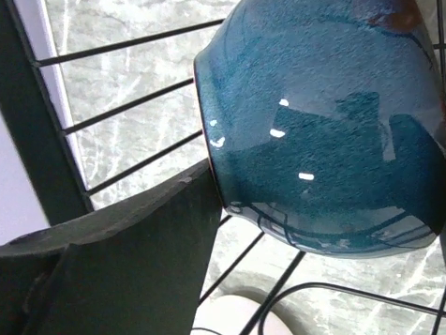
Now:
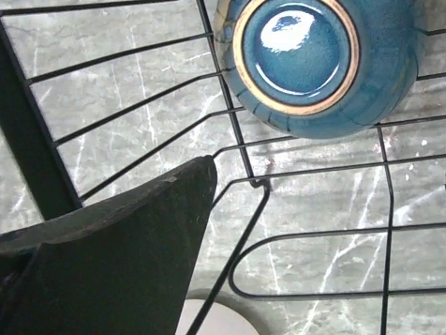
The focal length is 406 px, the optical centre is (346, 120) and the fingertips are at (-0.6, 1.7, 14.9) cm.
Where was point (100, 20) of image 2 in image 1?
[183, 20]
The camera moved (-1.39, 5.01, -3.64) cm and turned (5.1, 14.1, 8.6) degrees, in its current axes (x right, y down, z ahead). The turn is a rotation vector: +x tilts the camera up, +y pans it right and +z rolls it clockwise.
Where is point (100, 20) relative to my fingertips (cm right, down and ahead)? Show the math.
Same point in image 1: (183, 20)
Lens distortion: small
Without the rotation = (183, 20) rotated by (-5.1, -14.1, -8.6) degrees = (43, 82)
Parallax in y = 82 - 20 = 62 px
Pixels from centre = 82 - 120 = -38 px
Depth = (focal length * move down - pixels from centre * move ahead) / parallax = (406 * 5.01 - (-38) * (-3.64)) / 62 = (2034.06 - 138.32) / 62 = 1895.74 / 62 = 30.6 cm
Right of the camera ≈ -18.8 cm
Down from the camera ≈ -7.6 cm
Offset = (right, down, depth) - fingertips = (-18.8, -7.6, 30.6) - (-0.6, 1.7, 14.9) = (-18.2, -9.3, 15.7) cm
If I closed now, would that point be between the fingertips? no
